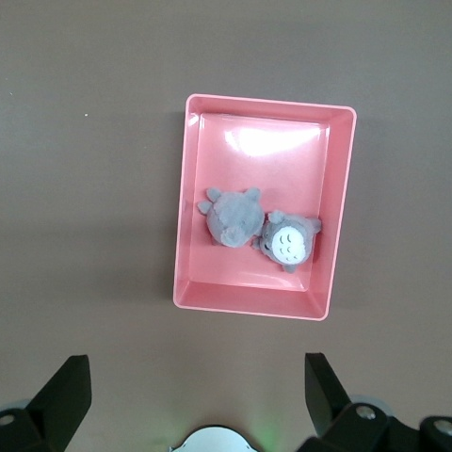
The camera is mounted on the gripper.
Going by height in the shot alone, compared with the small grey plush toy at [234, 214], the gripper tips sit lower.
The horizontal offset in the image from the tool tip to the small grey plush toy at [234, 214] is 4 cm to the right.
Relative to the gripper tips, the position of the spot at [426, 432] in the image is lower.
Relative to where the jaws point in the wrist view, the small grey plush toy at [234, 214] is 3 cm up.
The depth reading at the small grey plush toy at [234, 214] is 57 cm.
